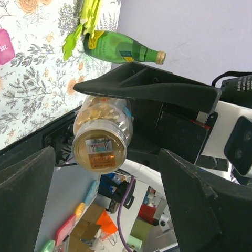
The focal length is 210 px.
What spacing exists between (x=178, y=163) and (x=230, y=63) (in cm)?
59.7

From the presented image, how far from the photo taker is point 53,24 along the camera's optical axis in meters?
0.359

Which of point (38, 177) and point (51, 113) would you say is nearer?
point (38, 177)

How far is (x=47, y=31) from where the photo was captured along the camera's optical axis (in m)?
0.352

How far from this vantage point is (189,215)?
0.306 feet

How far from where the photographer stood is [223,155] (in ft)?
0.680

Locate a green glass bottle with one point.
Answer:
(122, 50)

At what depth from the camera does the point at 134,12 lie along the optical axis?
0.630 m

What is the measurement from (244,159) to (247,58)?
52.2cm

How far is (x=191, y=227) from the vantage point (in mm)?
91

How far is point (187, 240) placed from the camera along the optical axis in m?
0.096

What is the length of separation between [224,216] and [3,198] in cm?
7.7

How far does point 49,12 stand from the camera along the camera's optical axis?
339 mm

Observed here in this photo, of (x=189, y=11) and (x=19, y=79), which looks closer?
(x=19, y=79)

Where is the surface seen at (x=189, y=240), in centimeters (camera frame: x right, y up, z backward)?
(2.8, -5.1, -9.4)

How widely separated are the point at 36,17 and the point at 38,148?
0.846ft

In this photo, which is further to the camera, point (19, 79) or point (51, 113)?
point (51, 113)

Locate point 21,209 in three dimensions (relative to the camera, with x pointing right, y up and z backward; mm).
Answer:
(-47, -38, -89)
